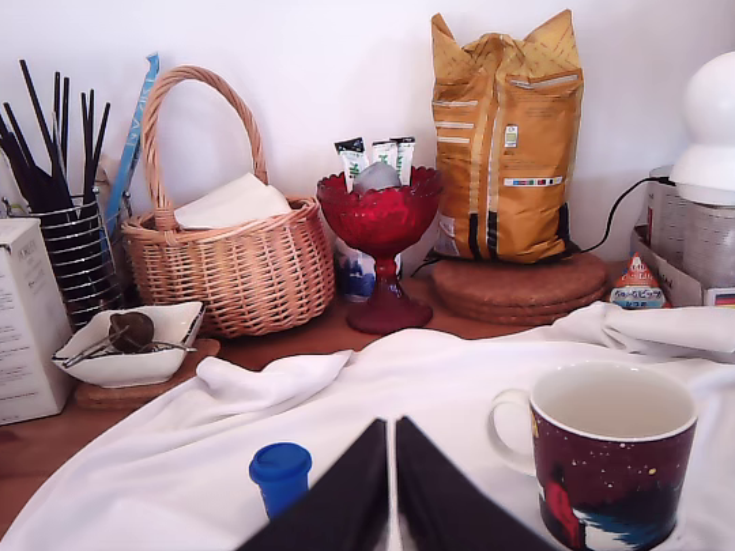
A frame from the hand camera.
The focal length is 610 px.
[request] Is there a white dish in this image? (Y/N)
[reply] Y
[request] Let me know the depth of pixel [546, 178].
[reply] 0.670 meters
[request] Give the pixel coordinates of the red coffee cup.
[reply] [611, 459]
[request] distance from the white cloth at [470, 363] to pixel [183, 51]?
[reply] 0.491 meters
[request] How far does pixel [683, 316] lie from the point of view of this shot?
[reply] 0.527 meters
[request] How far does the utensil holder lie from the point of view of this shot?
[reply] 0.613 meters
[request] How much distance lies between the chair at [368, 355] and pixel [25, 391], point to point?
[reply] This image doesn't seem to have a chair in it.
